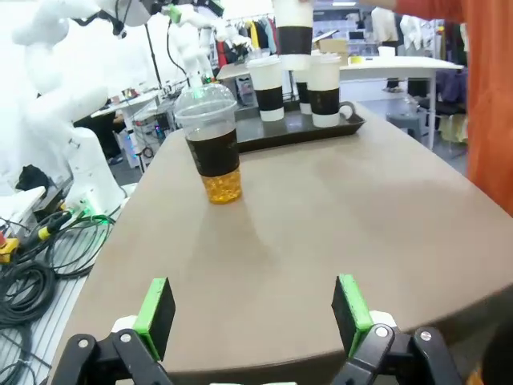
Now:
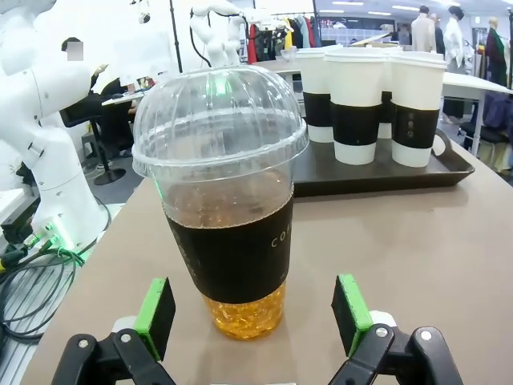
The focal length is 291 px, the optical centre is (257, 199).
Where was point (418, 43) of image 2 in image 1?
[378, 30]
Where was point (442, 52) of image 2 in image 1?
[402, 36]
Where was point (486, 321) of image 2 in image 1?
[349, 187]
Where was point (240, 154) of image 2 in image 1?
[213, 111]
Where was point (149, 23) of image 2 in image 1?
[127, 39]
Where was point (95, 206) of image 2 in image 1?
[116, 185]
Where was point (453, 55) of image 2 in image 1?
[411, 39]
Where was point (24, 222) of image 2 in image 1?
[54, 208]
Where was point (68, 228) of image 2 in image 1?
[98, 199]
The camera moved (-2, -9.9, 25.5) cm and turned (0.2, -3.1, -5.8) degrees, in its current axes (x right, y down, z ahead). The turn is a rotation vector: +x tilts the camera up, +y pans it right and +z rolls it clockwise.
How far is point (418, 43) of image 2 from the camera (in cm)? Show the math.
Same point in image 1: (378, 30)
Lens distortion: too large to triangulate
Estimated depth ≈ 374.2 cm
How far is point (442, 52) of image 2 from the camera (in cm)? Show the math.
Same point in image 1: (402, 36)
Lens distortion: too large to triangulate
Estimated depth ≈ 346.5 cm
